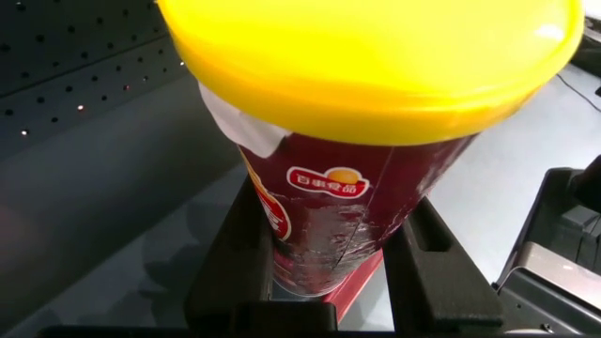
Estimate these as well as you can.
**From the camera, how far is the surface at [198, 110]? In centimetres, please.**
Looks like 34.7 cm.

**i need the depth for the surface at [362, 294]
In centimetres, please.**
Maybe 26.1 cm.

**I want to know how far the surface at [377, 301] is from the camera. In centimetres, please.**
Roughly 25.3 cm from the viewpoint.

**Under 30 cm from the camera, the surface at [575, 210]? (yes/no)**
no

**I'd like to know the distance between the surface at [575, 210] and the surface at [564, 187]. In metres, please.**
Best guess: 0.052 m.

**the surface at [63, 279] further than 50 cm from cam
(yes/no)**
no

